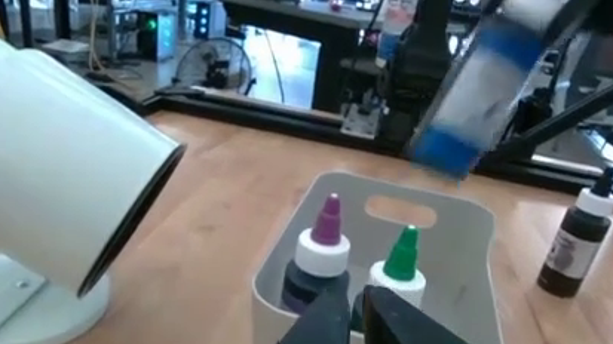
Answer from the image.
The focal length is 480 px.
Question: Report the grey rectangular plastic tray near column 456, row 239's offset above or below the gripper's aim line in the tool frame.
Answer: down 9.3 centimetres

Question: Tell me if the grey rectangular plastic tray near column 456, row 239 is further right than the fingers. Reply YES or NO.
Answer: YES

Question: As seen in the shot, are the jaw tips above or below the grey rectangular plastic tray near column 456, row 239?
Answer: below

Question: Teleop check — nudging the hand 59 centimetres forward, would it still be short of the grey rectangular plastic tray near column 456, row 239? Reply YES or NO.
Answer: NO

